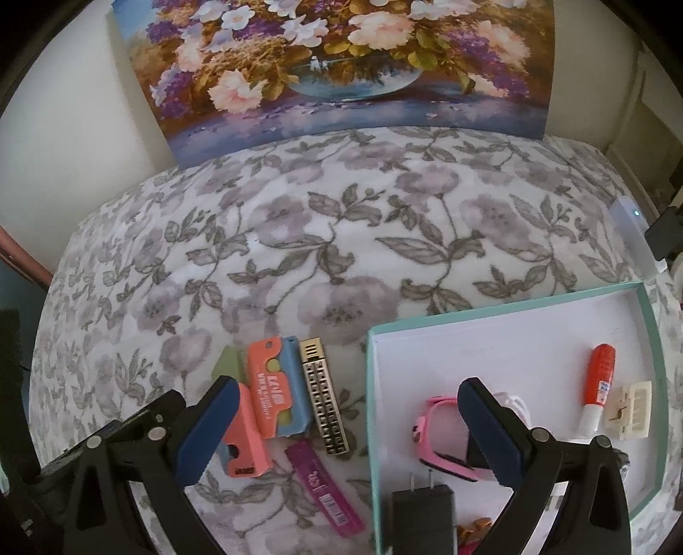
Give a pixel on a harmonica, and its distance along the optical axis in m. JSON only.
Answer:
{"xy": [325, 397], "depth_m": 0.161}

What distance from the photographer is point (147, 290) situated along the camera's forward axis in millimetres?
248

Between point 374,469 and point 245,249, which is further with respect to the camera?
point 245,249

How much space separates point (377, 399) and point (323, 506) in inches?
3.43

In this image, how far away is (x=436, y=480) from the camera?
0.140 m

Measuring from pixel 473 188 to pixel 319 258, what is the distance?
0.177 meters

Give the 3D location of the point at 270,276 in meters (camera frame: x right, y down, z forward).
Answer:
(-0.067, -0.022, 0.225)

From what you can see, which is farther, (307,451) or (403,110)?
(403,110)

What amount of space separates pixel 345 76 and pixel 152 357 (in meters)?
0.395

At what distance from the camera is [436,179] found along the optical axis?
24.5 centimetres

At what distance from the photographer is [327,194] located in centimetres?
25.5

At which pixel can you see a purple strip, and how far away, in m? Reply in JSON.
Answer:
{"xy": [325, 491], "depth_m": 0.142}

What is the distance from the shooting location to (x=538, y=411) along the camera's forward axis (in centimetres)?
14.3

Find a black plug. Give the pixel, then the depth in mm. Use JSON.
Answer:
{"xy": [421, 508], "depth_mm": 113}

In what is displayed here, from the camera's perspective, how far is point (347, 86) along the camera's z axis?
25.1 centimetres

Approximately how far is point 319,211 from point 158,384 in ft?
0.776

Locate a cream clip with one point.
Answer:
(630,412)

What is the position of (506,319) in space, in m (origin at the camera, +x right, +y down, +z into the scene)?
(0.118, 0.014, 0.168)

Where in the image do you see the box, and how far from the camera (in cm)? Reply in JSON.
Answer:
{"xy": [504, 342], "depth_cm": 16.8}

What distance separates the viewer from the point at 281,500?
150 mm

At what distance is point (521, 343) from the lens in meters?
0.165

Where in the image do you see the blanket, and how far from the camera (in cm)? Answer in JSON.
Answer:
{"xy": [299, 239], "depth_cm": 23.6}

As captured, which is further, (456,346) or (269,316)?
(269,316)
